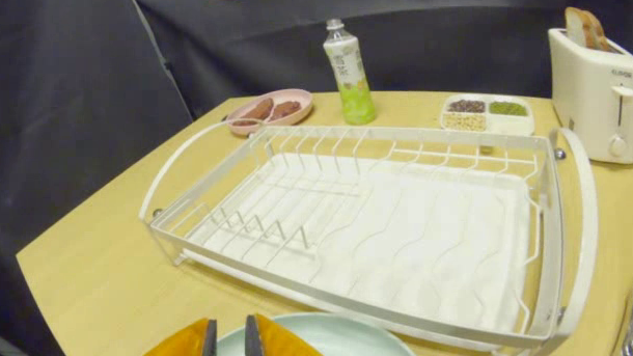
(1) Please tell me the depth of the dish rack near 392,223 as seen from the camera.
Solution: Around 0.364 m.
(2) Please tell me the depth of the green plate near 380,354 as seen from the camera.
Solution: Around 0.216 m.
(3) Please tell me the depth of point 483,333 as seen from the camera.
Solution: Around 0.177 m.
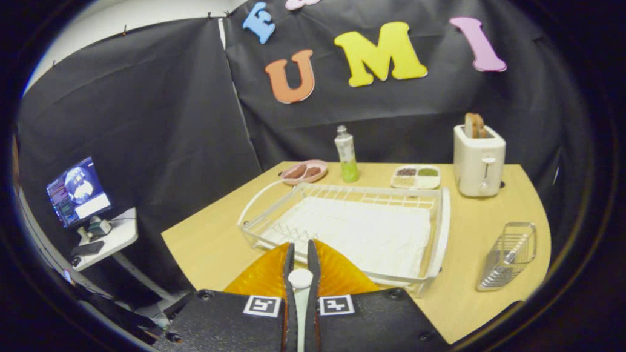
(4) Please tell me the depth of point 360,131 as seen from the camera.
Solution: Around 0.856 m.
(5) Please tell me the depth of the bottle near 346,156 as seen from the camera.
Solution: Around 0.654 m.
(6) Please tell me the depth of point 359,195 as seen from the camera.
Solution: Around 0.585 m.
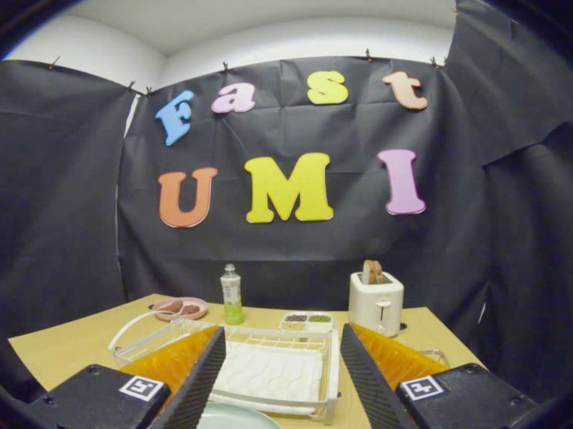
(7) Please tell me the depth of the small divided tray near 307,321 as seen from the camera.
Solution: Around 0.664 m.
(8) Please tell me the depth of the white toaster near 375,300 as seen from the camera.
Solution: Around 0.523 m.
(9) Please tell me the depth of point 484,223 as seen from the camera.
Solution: Around 0.776 m.
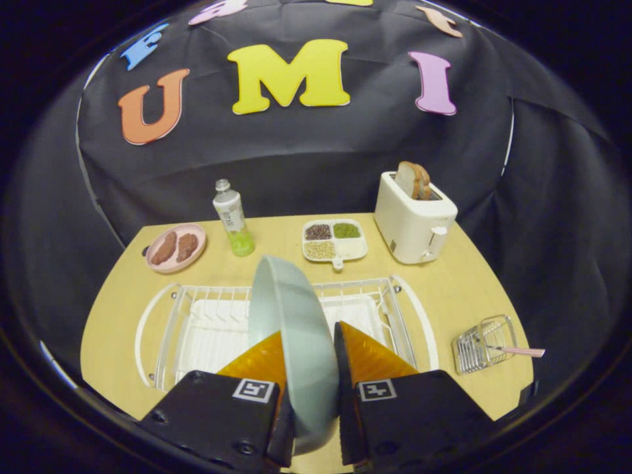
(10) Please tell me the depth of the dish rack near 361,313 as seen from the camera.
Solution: Around 0.374 m.
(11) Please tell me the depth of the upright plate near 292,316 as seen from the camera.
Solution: Around 0.100 m.
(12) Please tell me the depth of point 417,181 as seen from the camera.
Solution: Around 0.433 m.
